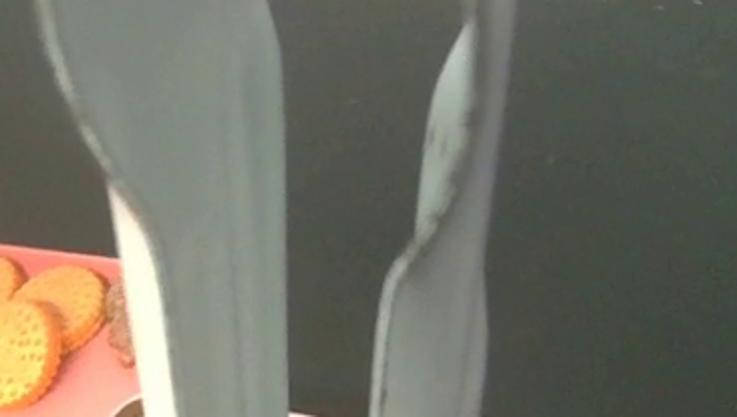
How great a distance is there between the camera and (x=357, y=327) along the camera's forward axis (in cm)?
36.0

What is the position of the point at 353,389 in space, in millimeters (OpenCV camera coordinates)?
(-7, 71, 339)

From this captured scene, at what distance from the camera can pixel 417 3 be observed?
0.518m

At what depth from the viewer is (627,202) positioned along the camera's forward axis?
381 millimetres

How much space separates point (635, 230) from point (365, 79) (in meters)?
0.173

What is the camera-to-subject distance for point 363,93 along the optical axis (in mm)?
467

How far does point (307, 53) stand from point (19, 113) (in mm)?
181

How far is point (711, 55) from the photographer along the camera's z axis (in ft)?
1.438

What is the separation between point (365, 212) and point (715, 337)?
156 millimetres

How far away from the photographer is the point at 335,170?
16.91 inches

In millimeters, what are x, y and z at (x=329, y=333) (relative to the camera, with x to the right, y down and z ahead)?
(-17, 52, 360)

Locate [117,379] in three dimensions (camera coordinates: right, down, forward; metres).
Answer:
(-0.106, 0.072, 0.358)

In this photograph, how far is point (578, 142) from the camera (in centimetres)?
41.3

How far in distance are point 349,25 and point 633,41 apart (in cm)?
15.7

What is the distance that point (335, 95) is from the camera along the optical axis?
0.471 m

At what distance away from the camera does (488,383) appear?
13.01 inches

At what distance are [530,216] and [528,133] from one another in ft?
0.175
